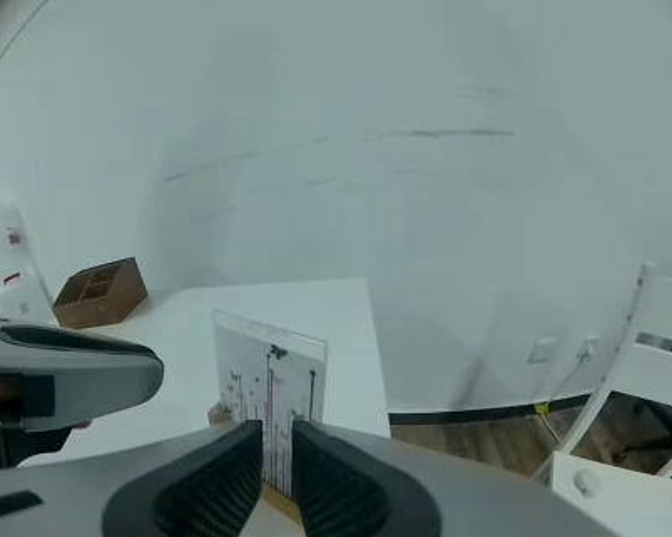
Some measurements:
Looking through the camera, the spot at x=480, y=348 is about 85.0 centimeters away.
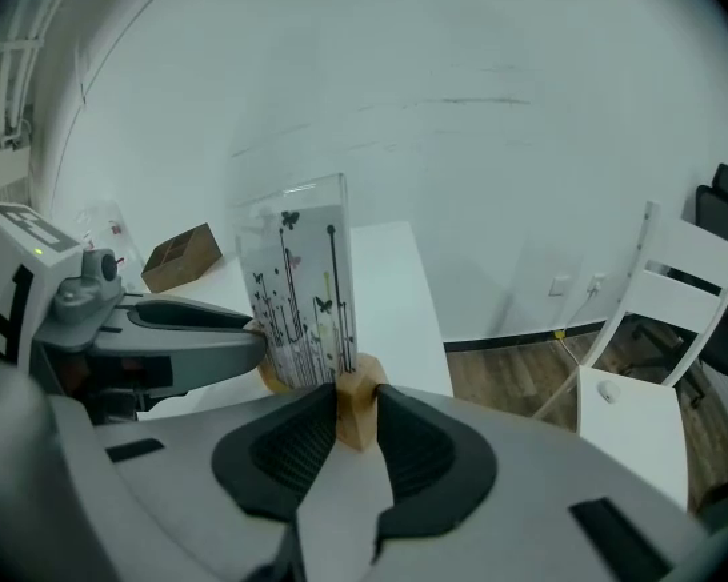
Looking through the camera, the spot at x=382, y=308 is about 23.7 centimeters away.
